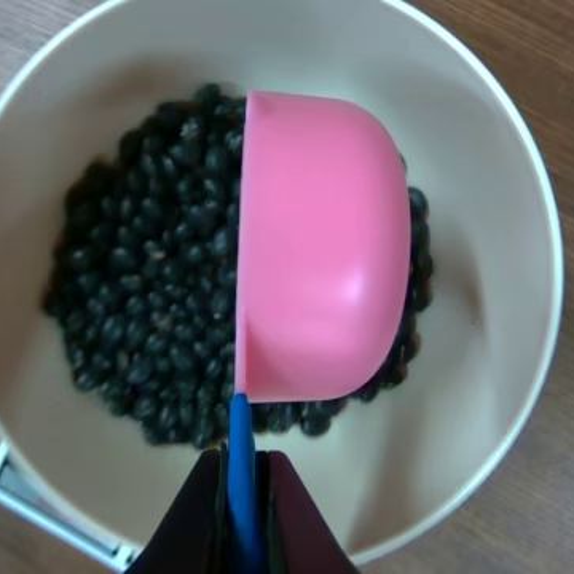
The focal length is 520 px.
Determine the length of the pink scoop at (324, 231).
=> 6.9 cm, roughly.
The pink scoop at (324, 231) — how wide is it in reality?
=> Somewhere near 3.7 cm.
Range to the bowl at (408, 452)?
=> The bowl at (408, 452) sits about 16.5 cm away.
